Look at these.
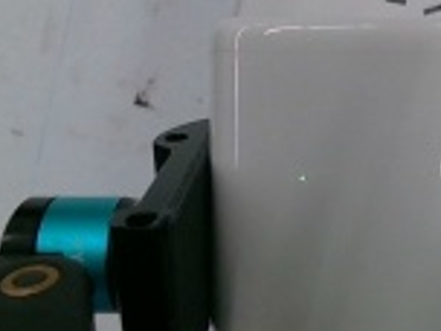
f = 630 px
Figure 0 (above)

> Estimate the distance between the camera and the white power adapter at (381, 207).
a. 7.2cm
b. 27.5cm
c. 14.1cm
a
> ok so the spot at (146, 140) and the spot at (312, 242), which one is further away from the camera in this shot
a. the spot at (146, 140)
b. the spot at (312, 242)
a
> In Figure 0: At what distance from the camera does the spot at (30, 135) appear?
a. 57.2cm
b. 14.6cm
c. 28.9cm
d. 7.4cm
c
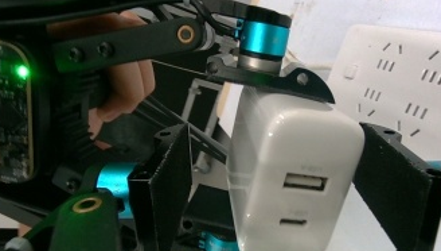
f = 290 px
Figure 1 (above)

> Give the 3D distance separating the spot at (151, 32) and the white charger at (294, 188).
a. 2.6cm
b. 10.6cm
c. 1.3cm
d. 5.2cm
d
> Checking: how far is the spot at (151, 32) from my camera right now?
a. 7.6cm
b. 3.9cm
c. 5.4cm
a
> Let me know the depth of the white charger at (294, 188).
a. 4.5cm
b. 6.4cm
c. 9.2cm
b
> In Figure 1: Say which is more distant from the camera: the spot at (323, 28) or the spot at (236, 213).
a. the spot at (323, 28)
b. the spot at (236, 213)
a
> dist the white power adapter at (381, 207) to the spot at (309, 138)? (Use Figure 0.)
1.2cm
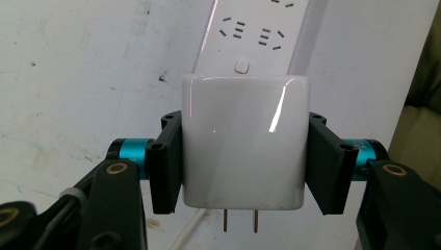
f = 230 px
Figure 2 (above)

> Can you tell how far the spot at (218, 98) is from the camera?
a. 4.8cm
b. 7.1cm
b
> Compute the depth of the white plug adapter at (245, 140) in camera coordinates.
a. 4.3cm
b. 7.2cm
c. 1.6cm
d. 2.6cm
b
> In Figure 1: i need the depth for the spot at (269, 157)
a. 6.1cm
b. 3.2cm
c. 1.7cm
a
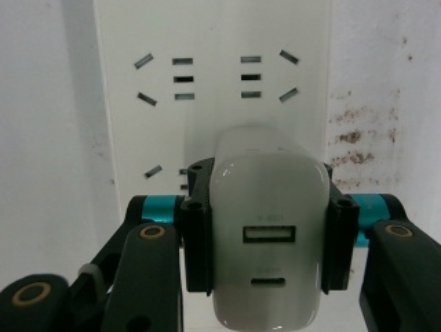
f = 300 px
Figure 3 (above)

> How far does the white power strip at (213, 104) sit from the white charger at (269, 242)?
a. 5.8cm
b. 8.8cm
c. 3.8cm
a
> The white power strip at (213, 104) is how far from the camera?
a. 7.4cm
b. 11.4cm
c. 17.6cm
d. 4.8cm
b
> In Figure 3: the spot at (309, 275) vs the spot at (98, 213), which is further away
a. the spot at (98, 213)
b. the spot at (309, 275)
a
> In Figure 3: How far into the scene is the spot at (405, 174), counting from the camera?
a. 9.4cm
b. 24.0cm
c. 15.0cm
c
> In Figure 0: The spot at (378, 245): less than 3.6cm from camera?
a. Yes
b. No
b
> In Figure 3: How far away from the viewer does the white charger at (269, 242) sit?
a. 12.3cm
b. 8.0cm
b
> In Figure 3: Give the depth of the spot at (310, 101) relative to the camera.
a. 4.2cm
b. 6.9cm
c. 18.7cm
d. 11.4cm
d
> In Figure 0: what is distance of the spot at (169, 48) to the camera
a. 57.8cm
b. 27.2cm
b
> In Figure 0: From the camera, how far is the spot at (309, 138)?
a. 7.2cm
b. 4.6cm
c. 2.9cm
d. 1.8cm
a
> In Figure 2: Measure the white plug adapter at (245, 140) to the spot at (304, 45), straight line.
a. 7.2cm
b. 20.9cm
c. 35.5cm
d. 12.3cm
b
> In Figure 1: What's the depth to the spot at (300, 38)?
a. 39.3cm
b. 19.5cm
a
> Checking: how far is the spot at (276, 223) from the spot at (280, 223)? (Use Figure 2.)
0.5cm
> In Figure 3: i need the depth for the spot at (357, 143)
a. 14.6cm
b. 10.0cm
a
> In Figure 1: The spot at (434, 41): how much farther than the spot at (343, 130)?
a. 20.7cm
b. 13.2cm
b
